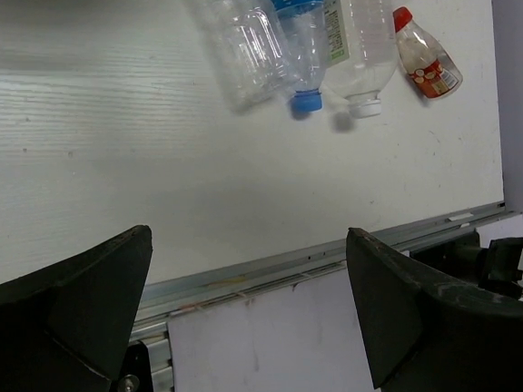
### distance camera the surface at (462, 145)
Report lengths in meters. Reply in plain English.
About 0.644 metres.

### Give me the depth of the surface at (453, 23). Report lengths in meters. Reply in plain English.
Depth: 0.629 metres.

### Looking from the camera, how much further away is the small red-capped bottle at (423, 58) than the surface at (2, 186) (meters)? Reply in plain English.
0.231 metres.

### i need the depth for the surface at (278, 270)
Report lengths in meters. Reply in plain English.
Close to 0.434 metres.

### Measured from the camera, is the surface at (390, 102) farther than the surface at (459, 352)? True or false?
True.

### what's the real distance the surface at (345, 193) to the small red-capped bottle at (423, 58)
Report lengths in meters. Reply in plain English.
They're about 0.234 metres apart.

